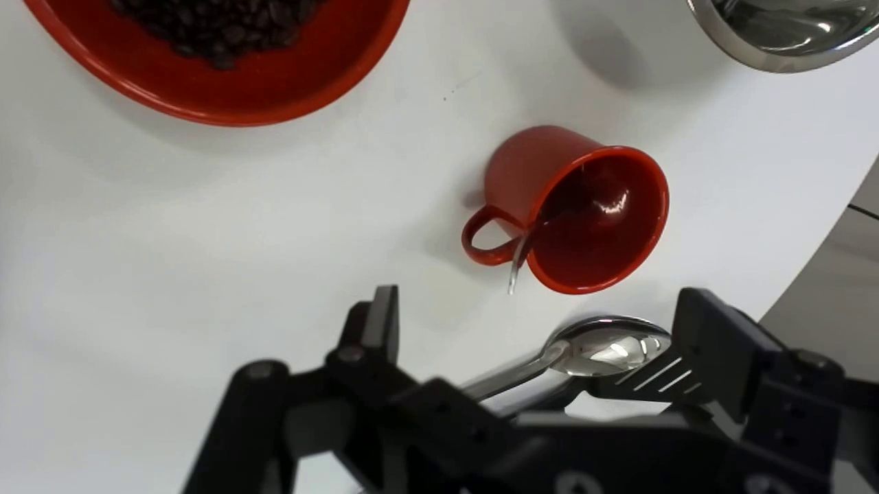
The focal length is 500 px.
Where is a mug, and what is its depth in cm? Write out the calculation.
Location: (575, 191)
Edges: (485, 180), (657, 242)
Size in pixels = √((657 − 485)² + (242 − 180)²) = 183 px
True size ≈ 11.3 cm
Distance from the camera = focal length × true size ÷ size in pixels = 500 × 11.3 ÷ 183 = 30.9 cm
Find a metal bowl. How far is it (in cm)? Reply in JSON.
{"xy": [779, 35], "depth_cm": 27.7}
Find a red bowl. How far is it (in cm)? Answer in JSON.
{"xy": [285, 83], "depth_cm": 25.5}
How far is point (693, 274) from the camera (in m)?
0.434
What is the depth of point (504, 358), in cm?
41.8
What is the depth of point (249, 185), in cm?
30.3
